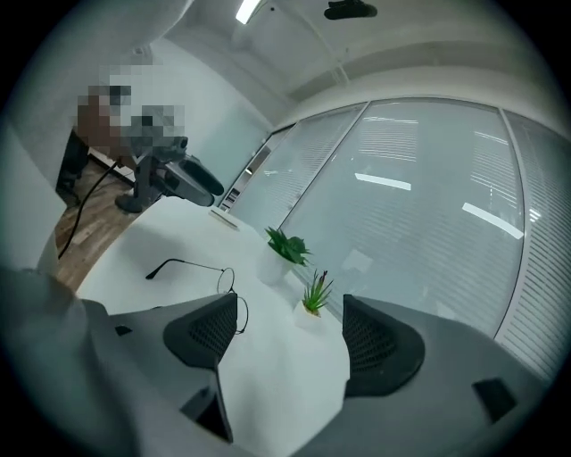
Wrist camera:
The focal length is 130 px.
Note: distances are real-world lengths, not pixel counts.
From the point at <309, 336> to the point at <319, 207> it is 0.600 meters.
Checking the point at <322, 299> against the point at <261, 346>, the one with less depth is the point at <261, 346>.
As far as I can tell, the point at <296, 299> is 0.391 meters from the camera.
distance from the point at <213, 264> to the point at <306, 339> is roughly 0.264 meters
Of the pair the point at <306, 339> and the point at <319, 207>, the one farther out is the point at <319, 207>.
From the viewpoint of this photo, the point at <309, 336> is 0.251 meters away.
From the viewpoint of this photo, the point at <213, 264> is 0.288 meters away.
